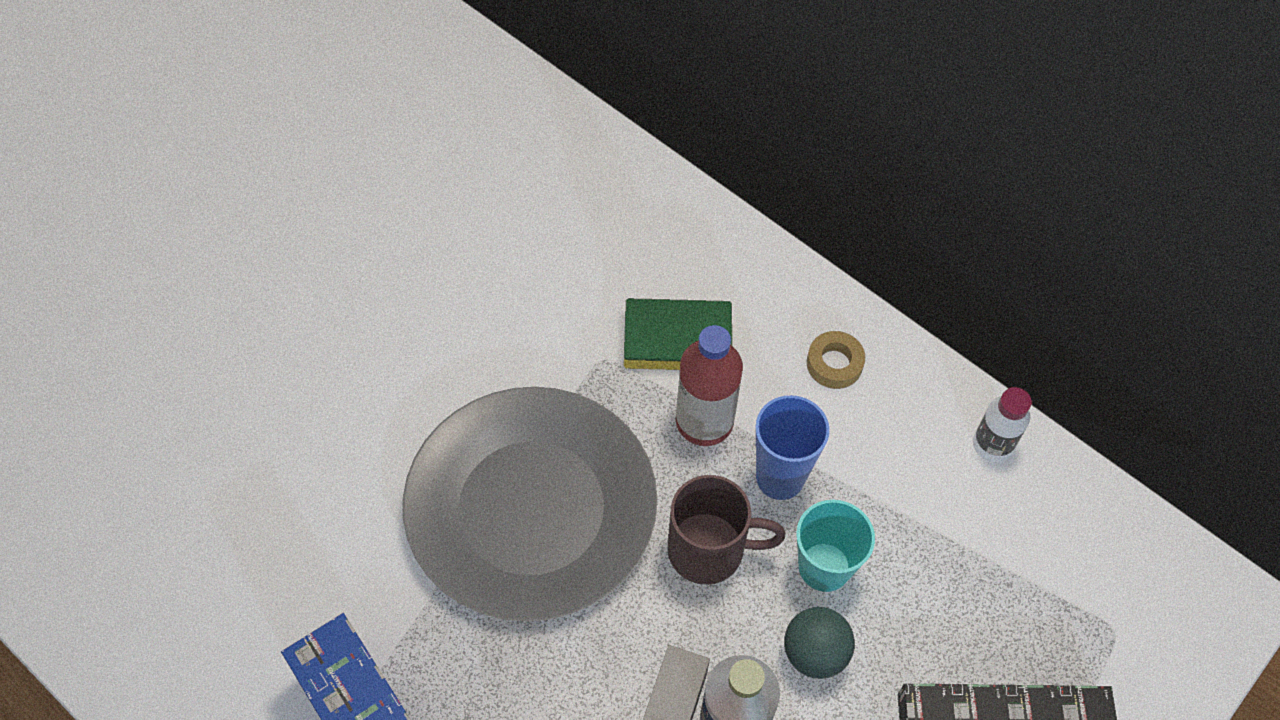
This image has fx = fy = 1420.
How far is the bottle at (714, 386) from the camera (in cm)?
137.3
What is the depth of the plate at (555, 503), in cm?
141.4
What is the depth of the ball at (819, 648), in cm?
130.0
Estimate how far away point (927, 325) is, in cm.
184.5
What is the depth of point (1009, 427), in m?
1.409
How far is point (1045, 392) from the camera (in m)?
1.763
